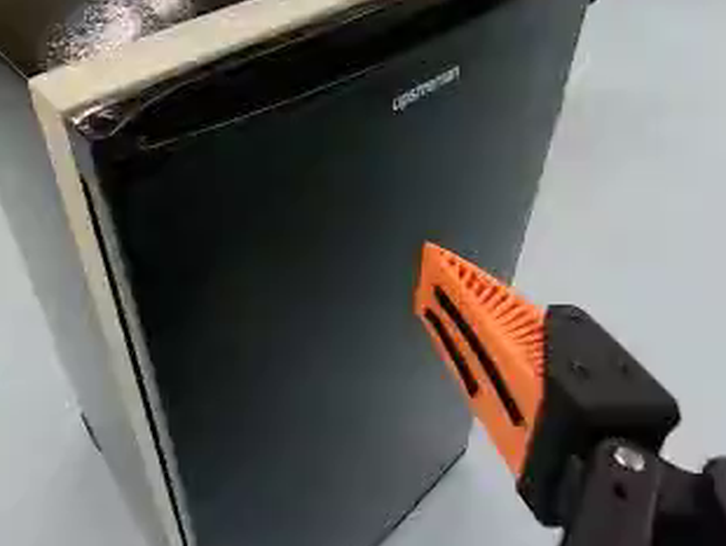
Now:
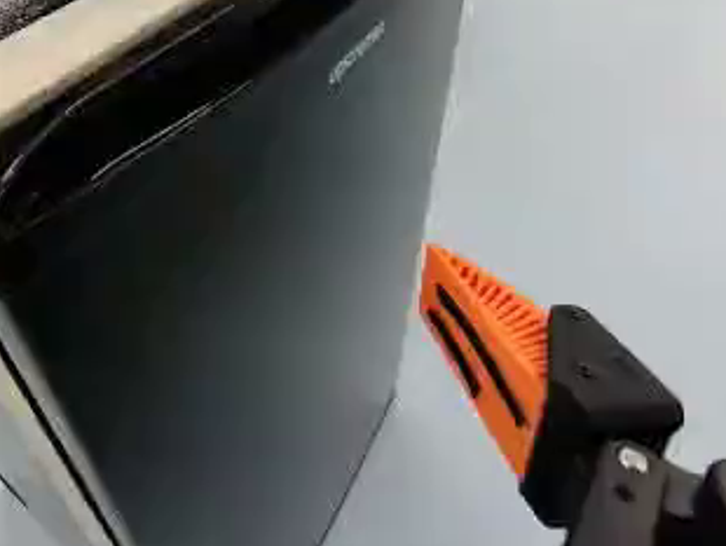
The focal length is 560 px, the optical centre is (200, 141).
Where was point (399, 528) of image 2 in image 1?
out of view
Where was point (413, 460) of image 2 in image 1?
[469, 519]
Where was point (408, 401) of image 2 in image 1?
[477, 462]
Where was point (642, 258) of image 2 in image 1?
out of view
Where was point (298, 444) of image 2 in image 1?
[338, 439]
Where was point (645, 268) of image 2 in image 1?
out of view
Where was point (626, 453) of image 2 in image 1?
on the gripper
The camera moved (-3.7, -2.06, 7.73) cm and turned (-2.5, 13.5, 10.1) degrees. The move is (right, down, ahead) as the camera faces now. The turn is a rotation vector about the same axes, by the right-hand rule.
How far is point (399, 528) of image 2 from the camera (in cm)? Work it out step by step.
In image 1: out of view, so can't triangulate
Depth ≈ 72.6 cm
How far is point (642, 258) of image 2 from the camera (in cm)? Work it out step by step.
In image 1: out of view, so can't triangulate
Depth ≈ 102.9 cm
